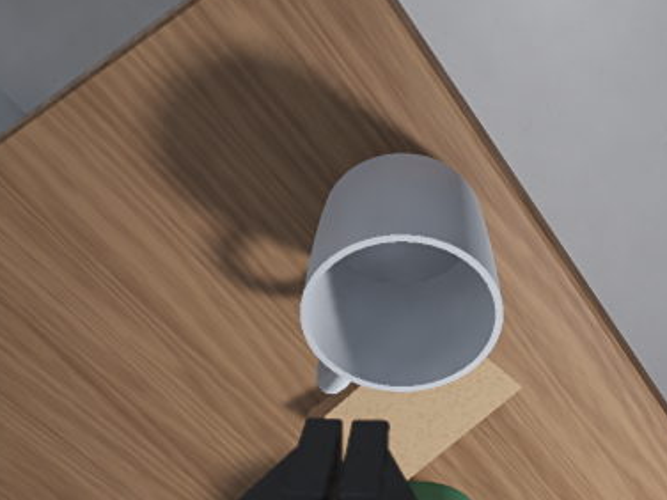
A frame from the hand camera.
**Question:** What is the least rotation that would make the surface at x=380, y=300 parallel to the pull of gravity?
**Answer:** ~4°

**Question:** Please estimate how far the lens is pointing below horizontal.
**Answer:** ~54°

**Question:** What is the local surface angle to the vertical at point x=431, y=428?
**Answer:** ~81°

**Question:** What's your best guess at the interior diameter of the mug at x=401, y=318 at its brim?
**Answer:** ~75 millimeters

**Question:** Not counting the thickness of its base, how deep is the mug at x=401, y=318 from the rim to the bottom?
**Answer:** ~67 millimeters

